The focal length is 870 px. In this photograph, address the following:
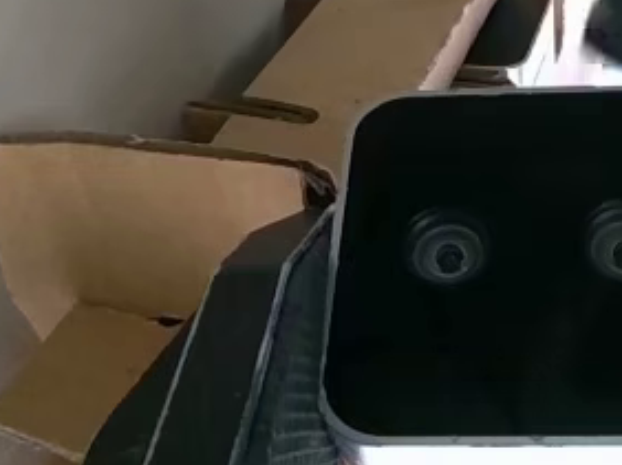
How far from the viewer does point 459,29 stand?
16.5 cm

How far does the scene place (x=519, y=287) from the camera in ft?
0.28

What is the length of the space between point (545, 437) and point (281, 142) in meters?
0.08

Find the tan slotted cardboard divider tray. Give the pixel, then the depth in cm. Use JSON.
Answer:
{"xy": [398, 14], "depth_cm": 16.7}

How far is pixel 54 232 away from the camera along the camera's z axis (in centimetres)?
12.1

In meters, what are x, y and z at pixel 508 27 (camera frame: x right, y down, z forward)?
(0.044, -0.046, 0.187)

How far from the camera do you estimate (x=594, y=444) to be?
0.07 metres

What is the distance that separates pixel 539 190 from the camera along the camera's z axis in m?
0.09

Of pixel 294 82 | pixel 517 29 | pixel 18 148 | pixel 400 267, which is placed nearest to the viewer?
pixel 400 267

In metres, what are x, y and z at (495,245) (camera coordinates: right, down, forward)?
(0.019, 0.001, 0.086)

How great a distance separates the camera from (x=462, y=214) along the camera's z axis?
0.09 meters

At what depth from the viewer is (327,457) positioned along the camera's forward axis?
0.276 feet

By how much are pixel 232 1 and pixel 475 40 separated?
0.174 ft

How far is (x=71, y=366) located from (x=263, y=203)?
36mm

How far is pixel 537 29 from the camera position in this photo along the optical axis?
18.7 cm

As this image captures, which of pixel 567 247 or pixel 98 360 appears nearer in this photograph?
pixel 567 247

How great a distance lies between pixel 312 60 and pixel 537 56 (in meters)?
0.06

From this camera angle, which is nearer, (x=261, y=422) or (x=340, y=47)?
(x=261, y=422)
